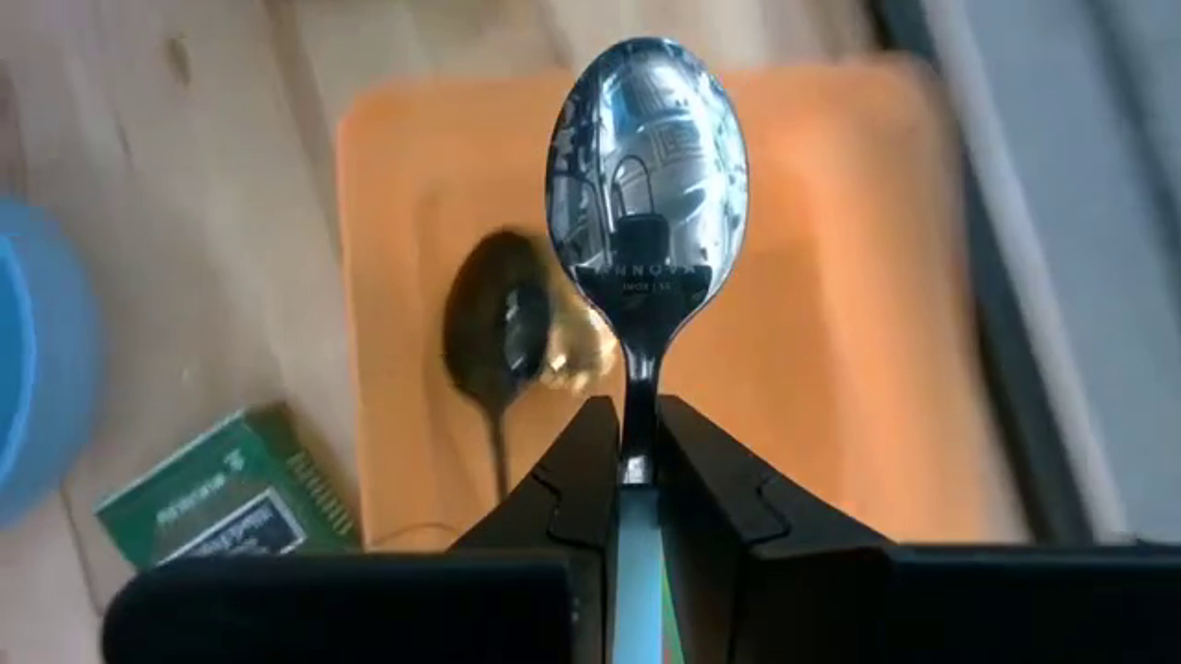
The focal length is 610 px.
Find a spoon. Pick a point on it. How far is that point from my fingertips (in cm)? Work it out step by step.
Where the fingertips would meet: at (645, 431), depth ≈ 10.9 cm
Spoon: at (646, 165), depth ≈ 8.8 cm
Ahead = object depth - fingertip depth = 8.8 - 10.9 = -2.1 cm
Right of the fingertips ≈ -0.2 cm
Down from the fingertips ≈ -4.2 cm
Distance = sqrt(ahead^2 + right^2 + down^2) = sqrt((-2.1)^2 + (-0.2)^2 + (-4.2)^2) = 4.7 cm
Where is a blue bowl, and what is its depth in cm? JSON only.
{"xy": [47, 297], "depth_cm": 16.6}
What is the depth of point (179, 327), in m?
0.229
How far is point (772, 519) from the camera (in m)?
0.063
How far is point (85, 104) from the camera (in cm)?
22.9
